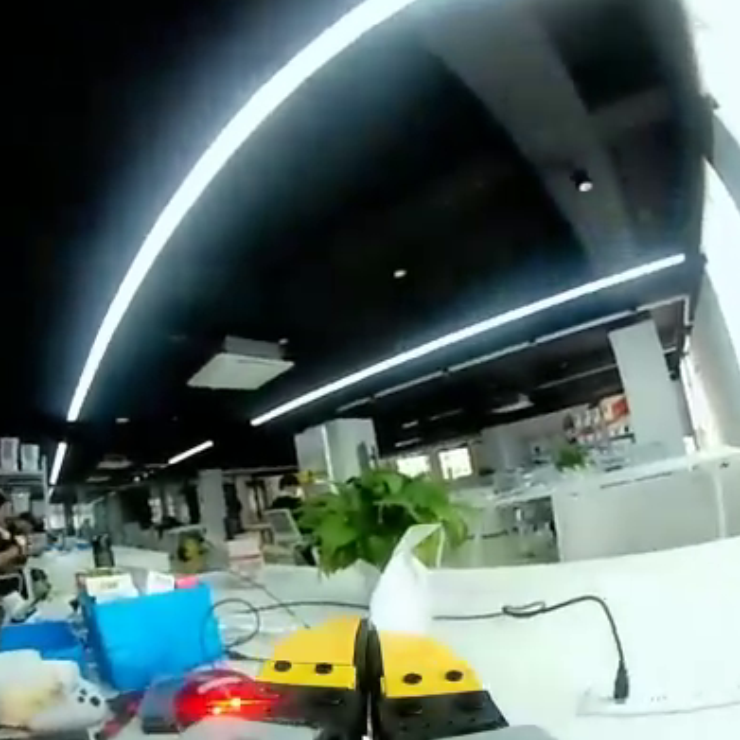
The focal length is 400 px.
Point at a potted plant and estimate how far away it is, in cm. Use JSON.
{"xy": [358, 521], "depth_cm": 76.4}
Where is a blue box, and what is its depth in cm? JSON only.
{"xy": [148, 636], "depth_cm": 48.0}
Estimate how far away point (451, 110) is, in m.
1.611
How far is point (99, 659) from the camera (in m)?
0.442
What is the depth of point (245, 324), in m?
3.480
